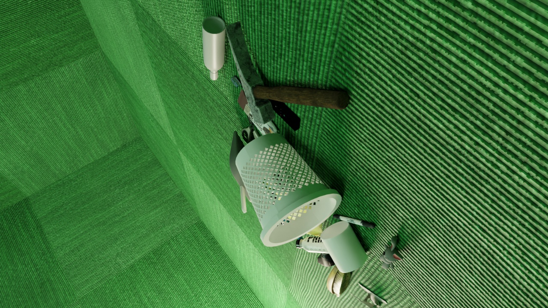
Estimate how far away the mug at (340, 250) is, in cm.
91.5
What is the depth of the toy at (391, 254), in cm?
78.0
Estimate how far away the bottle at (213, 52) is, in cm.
95.6
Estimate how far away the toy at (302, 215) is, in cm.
103.6
